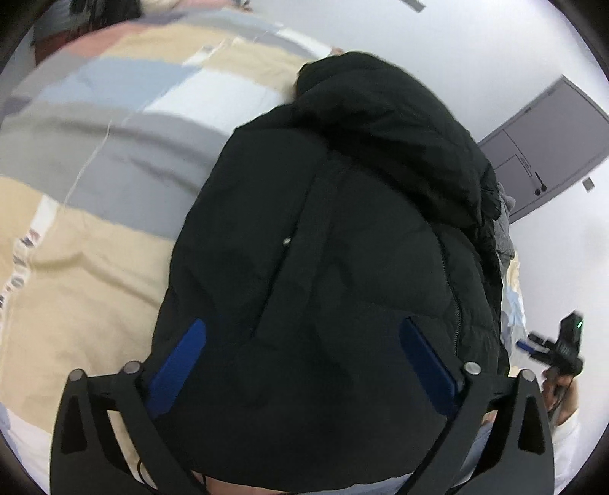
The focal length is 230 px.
- pixel x=327, y=424 depth estimate: 11 centimetres.
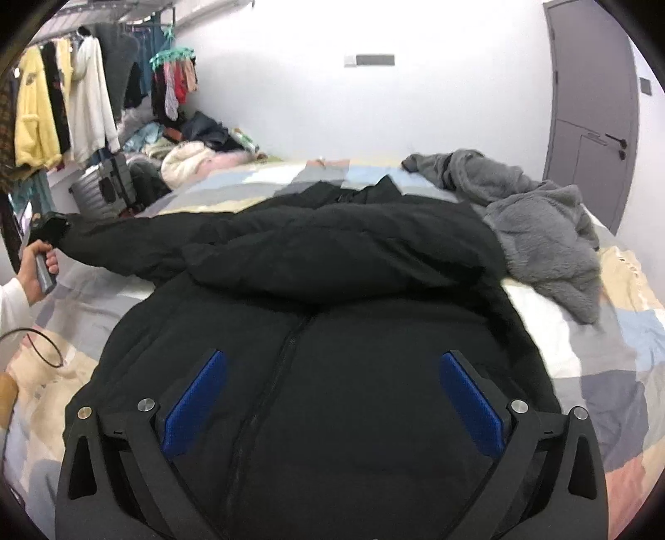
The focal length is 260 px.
- pixel x=304, y=489 depth estimate: 12 centimetres.
